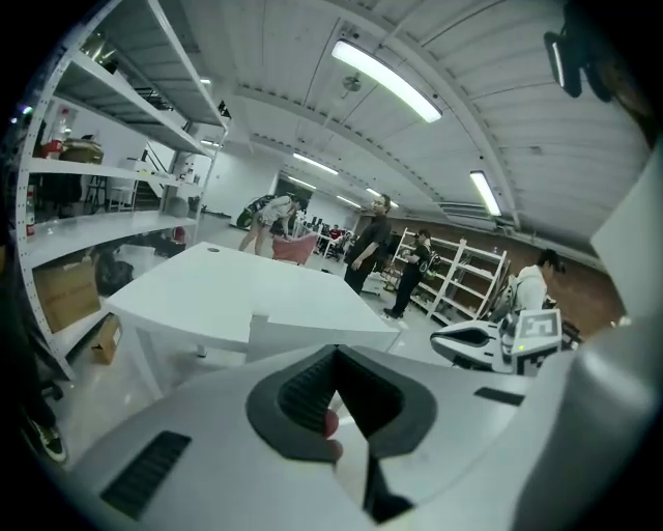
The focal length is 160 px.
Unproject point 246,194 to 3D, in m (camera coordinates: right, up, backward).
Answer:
(-2.972, 2.386, -4.666)

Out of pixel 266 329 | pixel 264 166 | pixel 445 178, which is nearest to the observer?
pixel 266 329

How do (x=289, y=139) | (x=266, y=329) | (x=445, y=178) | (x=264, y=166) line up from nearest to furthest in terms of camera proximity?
(x=266, y=329) < (x=445, y=178) < (x=289, y=139) < (x=264, y=166)

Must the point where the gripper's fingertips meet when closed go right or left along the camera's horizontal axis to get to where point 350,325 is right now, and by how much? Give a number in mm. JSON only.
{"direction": "right", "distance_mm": 50}

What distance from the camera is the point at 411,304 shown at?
3832 millimetres

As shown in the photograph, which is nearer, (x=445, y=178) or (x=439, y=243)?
(x=445, y=178)

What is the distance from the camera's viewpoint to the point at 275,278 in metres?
0.646

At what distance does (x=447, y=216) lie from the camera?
138.86 inches

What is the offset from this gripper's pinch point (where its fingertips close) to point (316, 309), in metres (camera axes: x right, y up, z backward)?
(-0.067, -0.104, -0.419)

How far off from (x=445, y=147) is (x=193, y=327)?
3165 mm

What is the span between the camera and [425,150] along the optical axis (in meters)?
2.085

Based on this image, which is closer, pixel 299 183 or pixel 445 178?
pixel 445 178

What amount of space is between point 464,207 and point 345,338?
4.184m

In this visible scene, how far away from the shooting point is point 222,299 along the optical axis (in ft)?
1.228

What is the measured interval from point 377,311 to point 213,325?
2682mm

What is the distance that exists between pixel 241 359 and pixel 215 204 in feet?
18.727

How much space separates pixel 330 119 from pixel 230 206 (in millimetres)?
4362

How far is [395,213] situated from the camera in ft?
17.189

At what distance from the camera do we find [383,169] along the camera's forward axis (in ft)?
10.833

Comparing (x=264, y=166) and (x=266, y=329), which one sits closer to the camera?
(x=266, y=329)

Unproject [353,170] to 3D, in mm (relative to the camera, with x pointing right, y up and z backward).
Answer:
(579, 2665, -4030)

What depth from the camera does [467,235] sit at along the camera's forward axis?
3.215 metres

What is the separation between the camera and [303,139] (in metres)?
3.138

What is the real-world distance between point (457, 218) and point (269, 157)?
5.946 metres

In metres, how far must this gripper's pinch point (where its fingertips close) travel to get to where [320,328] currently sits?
0.354

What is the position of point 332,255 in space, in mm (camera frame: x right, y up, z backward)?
(-48, 318, -5623)

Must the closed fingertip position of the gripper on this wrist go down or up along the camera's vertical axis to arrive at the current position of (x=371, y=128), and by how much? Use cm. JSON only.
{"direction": "up", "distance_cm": 237.1}
